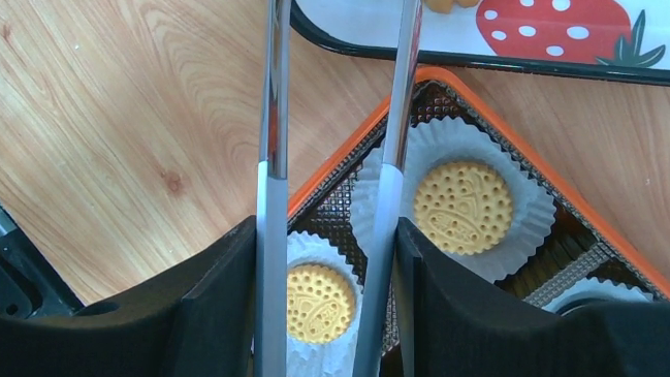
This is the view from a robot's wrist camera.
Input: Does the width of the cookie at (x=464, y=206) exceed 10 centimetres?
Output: nope
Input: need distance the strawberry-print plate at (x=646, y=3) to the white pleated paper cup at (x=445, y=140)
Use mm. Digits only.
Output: 105
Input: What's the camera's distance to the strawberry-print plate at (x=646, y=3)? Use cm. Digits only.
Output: 19.3
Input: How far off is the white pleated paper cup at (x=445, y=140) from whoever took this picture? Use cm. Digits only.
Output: 21.2
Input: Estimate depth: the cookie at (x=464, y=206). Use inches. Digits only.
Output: 8.6
